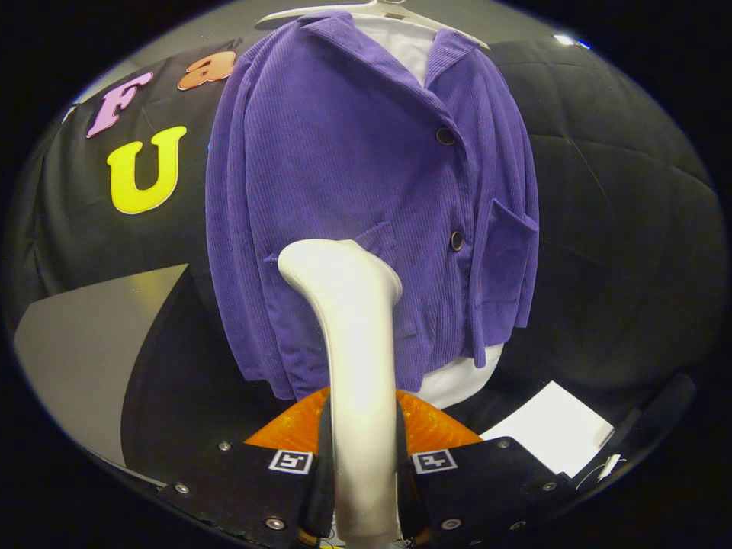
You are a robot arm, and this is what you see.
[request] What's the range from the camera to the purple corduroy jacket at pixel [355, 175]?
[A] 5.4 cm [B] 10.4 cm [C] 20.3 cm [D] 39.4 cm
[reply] C
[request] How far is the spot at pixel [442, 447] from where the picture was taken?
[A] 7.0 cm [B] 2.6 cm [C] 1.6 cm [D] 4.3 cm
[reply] A
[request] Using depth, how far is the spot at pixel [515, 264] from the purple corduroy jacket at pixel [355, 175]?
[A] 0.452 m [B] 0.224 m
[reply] B
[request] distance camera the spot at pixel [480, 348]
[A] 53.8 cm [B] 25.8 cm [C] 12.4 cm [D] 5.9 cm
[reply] B
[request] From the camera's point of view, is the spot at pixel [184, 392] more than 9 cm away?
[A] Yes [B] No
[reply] A
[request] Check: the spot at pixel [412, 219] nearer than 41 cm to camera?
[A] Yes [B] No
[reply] A
